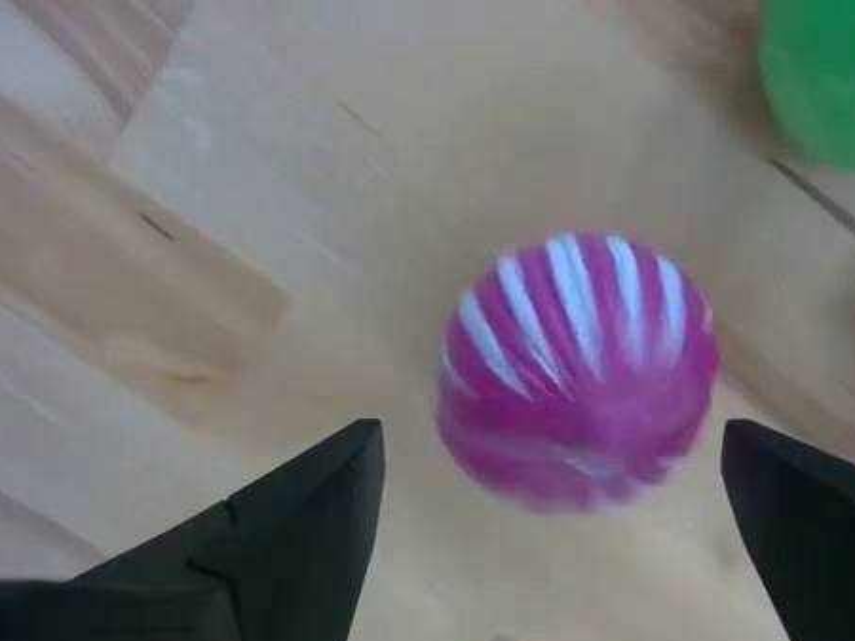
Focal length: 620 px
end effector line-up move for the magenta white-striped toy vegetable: right: 2 mm, then up: 14 mm
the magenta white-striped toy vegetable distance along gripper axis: 12 mm
